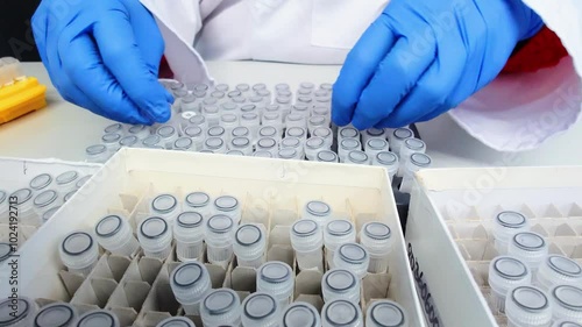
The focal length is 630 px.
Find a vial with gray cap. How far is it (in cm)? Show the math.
Position in the image: (506, 279)
Edge pixels: (494, 312), (516, 258)
Size in the image = sqrt((516 - 494)^2 + (312 - 258)^2) = 58 px
Physical size: about 1.8 cm
Depth = focal length * physical size / size in the image = 630 * 1.8 / 58 = 19.6 cm
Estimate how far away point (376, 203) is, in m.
0.220
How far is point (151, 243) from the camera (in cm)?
19.7
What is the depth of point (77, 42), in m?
0.276
